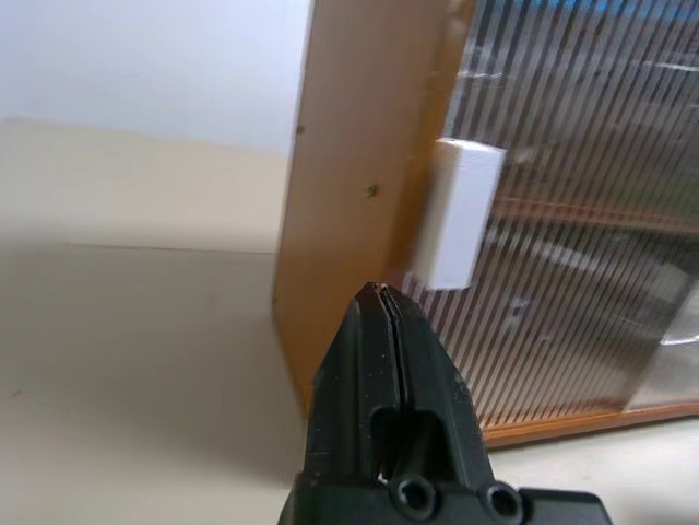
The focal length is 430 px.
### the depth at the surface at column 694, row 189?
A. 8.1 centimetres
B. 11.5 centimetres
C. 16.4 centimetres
C

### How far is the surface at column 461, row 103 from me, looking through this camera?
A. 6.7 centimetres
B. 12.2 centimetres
B

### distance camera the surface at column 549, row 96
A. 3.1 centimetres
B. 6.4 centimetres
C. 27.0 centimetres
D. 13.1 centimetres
D

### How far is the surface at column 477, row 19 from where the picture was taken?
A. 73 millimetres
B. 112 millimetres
B

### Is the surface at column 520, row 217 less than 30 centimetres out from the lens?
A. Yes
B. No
A

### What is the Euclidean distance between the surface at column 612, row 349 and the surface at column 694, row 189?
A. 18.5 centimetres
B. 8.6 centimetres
B

